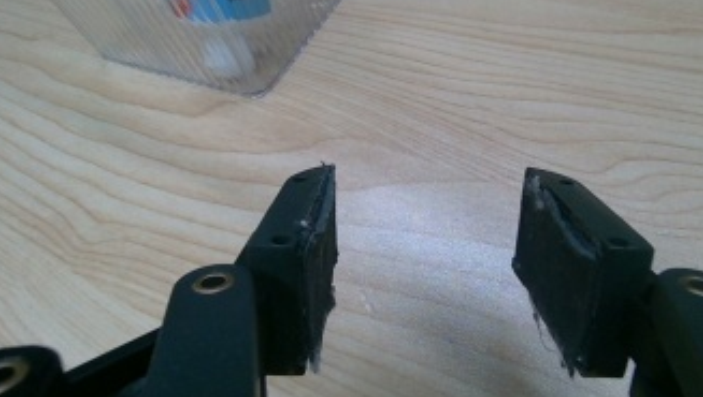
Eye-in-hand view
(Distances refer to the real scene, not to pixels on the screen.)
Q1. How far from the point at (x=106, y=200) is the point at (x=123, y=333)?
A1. about 6 cm

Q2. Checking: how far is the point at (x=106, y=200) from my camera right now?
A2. about 18 cm

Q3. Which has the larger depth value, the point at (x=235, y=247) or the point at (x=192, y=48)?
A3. the point at (x=192, y=48)

